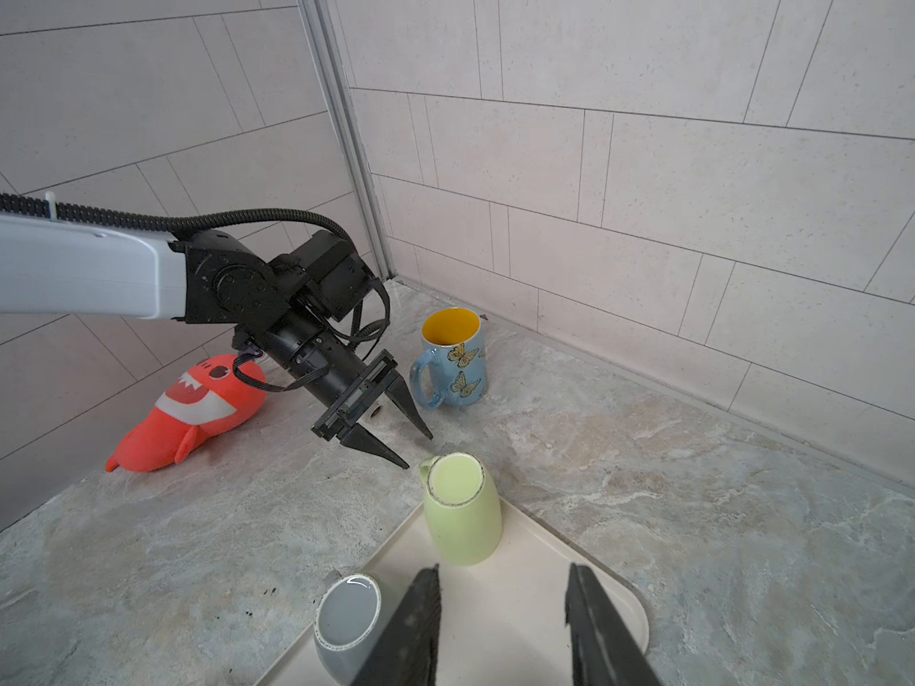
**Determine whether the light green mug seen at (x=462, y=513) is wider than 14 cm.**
No.

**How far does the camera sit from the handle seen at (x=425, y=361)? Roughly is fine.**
52 cm.

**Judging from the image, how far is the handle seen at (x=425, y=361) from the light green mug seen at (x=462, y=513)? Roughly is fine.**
22 cm.

